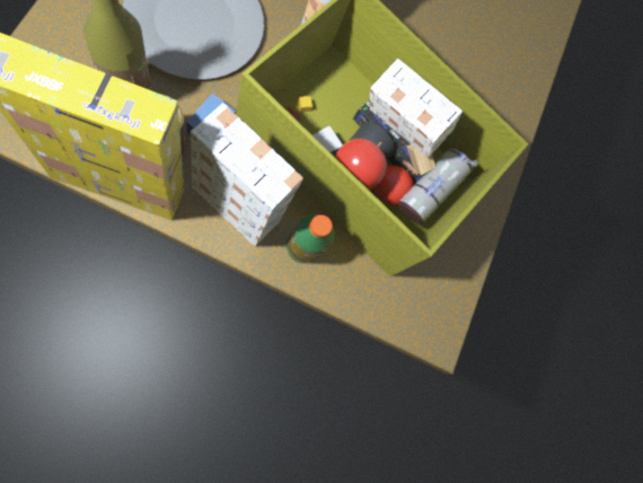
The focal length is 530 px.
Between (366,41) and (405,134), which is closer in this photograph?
(405,134)

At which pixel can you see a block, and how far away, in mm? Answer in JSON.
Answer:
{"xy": [421, 160], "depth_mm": 879}

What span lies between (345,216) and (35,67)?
19.22 inches

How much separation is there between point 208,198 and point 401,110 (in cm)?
33.5

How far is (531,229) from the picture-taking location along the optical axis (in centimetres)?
188.0

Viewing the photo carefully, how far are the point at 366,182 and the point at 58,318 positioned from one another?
107.5 cm

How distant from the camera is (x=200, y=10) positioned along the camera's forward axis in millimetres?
964

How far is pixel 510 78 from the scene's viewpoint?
3.574ft

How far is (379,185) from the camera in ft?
2.987

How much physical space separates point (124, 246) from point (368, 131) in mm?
946

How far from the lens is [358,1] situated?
0.879m

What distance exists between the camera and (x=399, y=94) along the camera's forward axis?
0.796m

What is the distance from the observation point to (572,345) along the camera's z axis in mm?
1810

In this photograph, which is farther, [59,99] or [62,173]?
[62,173]

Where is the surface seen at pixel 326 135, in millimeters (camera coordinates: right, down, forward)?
(9, -181, 917)

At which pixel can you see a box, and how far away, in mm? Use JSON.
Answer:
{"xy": [240, 174], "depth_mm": 681}

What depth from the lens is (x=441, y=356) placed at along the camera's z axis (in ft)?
3.013

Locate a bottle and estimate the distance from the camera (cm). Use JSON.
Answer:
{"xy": [309, 238], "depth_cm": 79.5}

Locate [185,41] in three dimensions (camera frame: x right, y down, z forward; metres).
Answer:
(-0.242, -0.356, 0.943)
